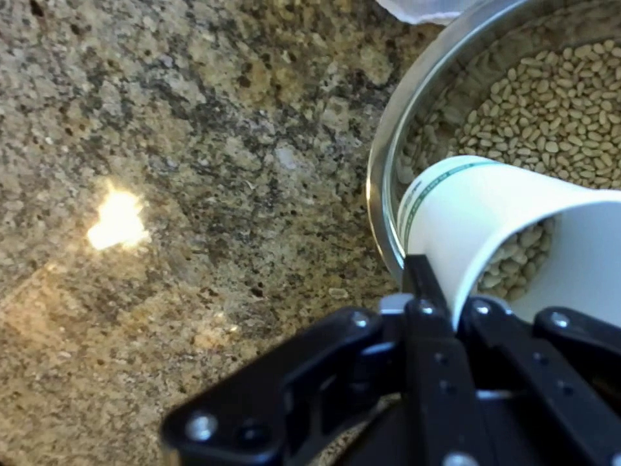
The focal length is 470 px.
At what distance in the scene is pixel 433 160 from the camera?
1.019ft

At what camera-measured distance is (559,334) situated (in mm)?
112

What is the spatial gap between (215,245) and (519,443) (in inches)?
14.63

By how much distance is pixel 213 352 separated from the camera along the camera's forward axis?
0.52m

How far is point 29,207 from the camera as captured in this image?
1.524ft

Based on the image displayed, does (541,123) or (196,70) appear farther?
(196,70)

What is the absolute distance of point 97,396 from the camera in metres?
0.63

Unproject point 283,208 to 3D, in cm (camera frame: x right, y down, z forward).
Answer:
(-2.2, -2.0, 39.0)

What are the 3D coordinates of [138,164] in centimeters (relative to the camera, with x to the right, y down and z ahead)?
(-14.2, -5.7, 40.4)

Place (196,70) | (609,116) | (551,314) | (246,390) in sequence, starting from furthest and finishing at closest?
(196,70)
(609,116)
(551,314)
(246,390)

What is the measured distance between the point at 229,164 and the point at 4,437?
0.66m

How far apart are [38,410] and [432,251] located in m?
0.71

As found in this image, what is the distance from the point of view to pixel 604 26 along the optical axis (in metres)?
0.25

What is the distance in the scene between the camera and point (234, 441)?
85 mm

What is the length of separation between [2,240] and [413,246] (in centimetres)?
47.4

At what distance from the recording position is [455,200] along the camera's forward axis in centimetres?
16.2

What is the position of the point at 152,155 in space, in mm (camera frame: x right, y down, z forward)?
(-128, -63, 395)

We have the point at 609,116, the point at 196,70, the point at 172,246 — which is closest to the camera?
the point at 609,116

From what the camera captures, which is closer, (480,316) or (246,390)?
(246,390)

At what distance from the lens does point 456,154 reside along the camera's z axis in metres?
0.32

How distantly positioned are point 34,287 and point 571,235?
530 millimetres

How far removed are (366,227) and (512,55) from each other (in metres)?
0.16

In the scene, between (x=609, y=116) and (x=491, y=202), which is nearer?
(x=491, y=202)
